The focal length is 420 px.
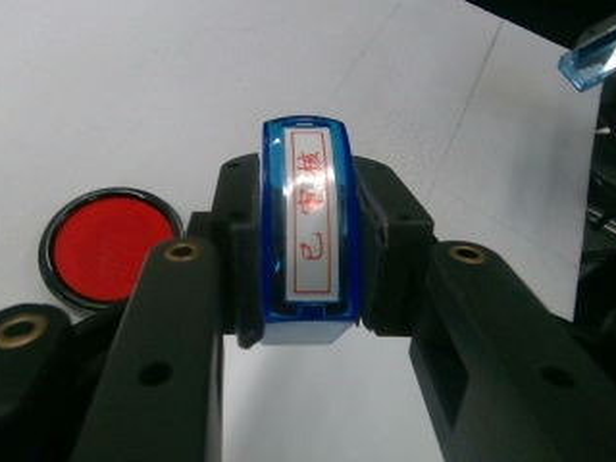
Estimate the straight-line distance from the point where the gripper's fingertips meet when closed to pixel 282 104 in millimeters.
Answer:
198

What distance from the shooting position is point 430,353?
83 mm

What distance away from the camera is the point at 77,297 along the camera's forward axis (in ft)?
0.581

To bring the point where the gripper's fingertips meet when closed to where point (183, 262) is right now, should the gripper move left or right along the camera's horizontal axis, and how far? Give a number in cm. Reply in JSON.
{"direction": "left", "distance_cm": 1.8}

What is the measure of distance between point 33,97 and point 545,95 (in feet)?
1.299

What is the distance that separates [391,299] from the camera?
93mm

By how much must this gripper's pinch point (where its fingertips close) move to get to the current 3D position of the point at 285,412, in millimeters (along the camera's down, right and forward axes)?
(88, -6, 83)

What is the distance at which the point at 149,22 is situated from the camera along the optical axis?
29.4 centimetres

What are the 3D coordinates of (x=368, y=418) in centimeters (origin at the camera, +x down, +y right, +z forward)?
(8.9, 2.8, 20.0)

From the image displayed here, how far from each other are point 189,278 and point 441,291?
4.5 cm

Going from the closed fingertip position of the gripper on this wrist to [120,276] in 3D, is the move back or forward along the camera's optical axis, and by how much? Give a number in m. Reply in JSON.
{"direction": "forward", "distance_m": 0.080}

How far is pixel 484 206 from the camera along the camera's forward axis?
0.290 metres

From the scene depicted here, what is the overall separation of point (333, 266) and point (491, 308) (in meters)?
0.039

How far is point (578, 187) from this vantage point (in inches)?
12.90

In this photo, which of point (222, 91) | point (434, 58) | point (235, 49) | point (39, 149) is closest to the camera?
point (39, 149)

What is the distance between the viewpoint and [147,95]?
0.260 m

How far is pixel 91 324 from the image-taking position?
7.1 centimetres

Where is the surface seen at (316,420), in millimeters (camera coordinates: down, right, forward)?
(87, 4, 193)

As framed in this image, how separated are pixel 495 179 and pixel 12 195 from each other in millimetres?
304

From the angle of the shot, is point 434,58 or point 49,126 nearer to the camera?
point 49,126

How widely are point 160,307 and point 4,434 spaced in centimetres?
2.5

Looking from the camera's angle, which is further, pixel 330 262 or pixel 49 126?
pixel 49 126

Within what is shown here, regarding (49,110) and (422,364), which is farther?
(49,110)

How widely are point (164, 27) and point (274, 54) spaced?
8.2 centimetres

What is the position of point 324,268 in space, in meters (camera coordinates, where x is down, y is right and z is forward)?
(0.009, 0.004, 0.099)

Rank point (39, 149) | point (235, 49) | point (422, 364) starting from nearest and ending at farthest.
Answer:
1. point (422, 364)
2. point (39, 149)
3. point (235, 49)

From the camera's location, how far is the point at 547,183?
0.319 m
